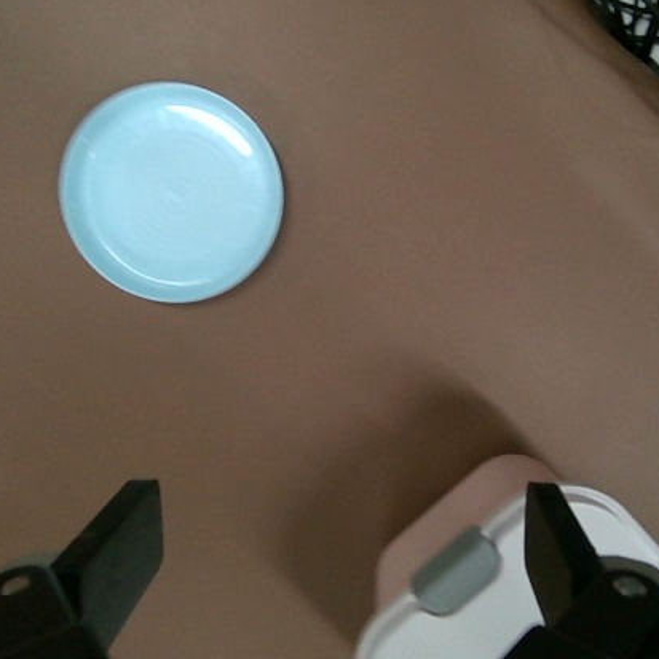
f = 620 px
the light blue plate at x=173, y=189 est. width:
18.8 cm.
